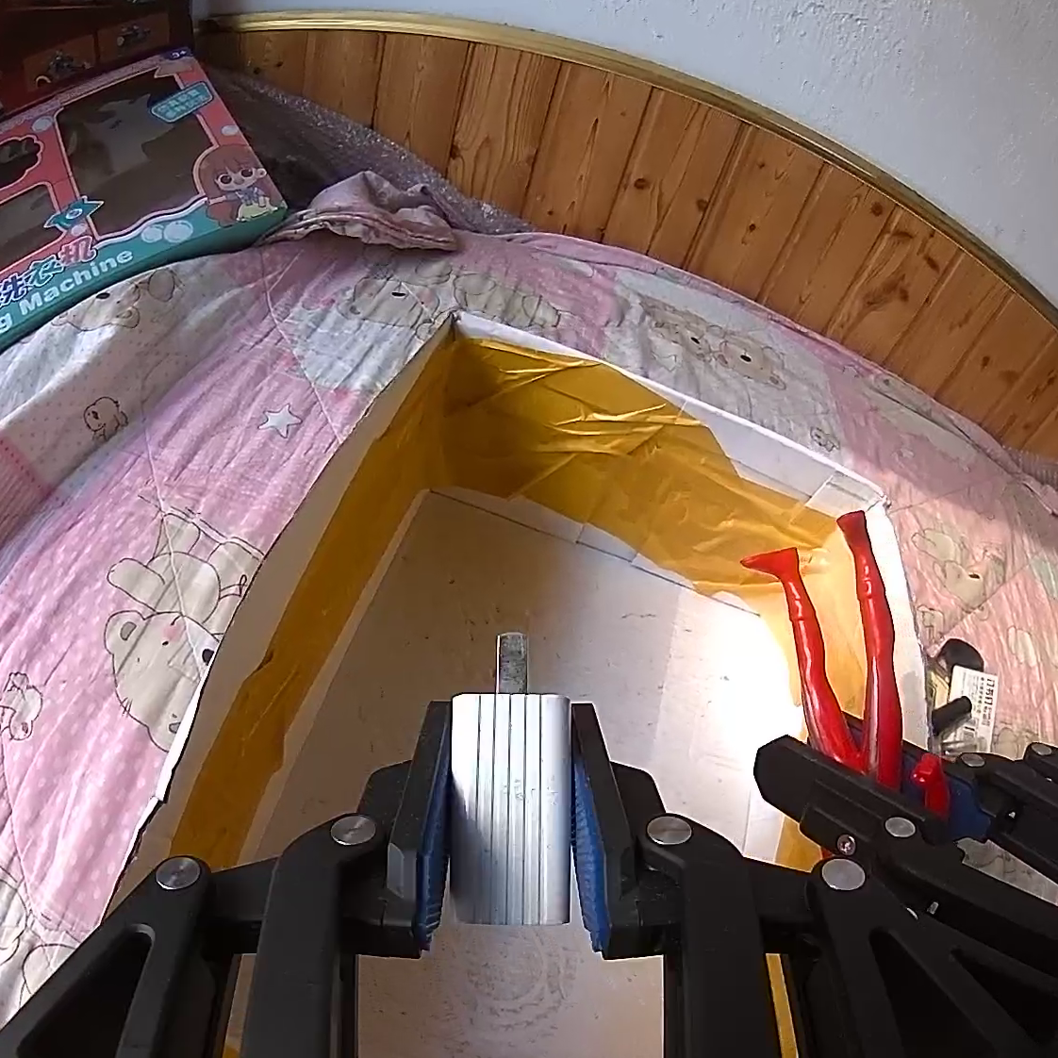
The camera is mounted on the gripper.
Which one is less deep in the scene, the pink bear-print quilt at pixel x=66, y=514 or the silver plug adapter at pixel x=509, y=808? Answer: the silver plug adapter
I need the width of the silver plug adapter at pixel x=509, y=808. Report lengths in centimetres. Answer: roughly 2.2 centimetres
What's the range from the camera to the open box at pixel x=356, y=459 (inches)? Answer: roughly 8.0 inches
